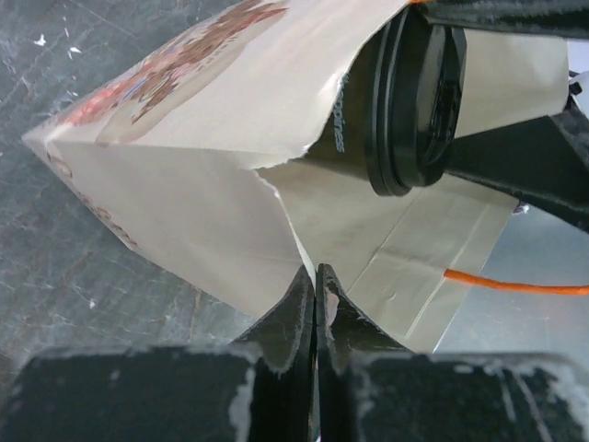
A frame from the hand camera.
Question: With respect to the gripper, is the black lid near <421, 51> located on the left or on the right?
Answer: Right.

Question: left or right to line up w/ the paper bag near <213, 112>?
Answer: Left.

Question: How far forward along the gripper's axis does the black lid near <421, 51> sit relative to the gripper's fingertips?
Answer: 5 centimeters.

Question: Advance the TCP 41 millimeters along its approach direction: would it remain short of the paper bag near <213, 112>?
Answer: No.

